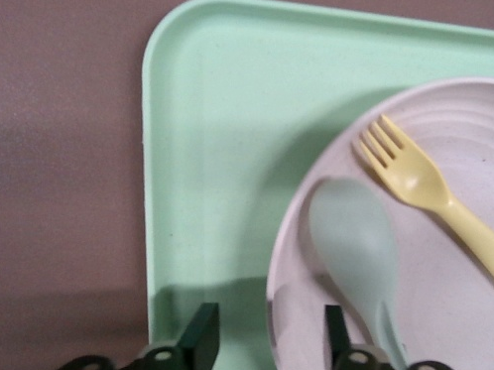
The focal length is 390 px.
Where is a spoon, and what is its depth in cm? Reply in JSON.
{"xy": [349, 225], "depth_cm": 17.6}
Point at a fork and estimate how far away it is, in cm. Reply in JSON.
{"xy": [403, 166], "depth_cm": 18.6}
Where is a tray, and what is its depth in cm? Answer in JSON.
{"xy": [253, 81], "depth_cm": 17.2}
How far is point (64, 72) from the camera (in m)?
0.15
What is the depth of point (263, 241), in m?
0.18
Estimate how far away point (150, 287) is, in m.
0.17
